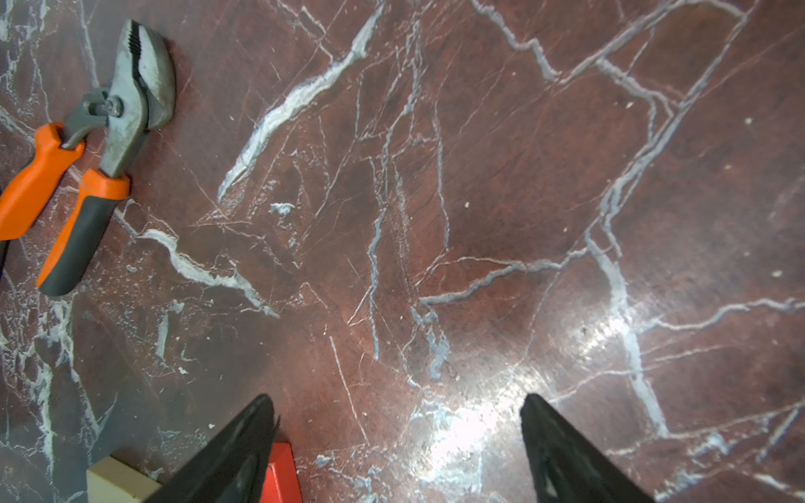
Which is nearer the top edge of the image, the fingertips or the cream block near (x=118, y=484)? The fingertips.
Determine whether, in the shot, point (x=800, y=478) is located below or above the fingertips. Below.
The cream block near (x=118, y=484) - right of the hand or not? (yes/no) No.
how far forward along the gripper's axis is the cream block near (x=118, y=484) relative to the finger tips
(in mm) 51 millimeters.
